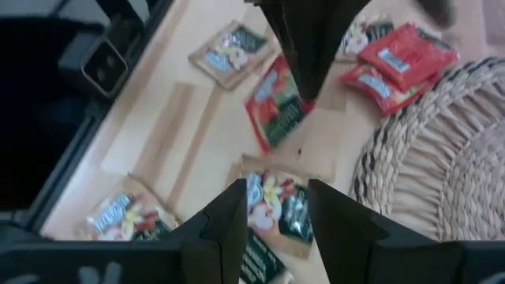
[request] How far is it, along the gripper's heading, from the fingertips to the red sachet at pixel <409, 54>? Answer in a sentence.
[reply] Only counting the approach direction, the red sachet at pixel <409, 54> is forward of the fingertip plane by 16.9 cm.
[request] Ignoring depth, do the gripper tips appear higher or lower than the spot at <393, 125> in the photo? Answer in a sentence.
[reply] In the photo, the gripper tips appear lower than the spot at <393, 125>.
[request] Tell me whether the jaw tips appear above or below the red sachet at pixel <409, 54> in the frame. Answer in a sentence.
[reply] The jaw tips appear below the red sachet at pixel <409, 54> in the frame.
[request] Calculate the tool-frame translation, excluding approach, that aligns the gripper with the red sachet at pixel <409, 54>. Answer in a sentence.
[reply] Aligning the claw with the red sachet at pixel <409, 54> in gripper coordinates takes 14.2 cm to the right and 5.1 cm up.
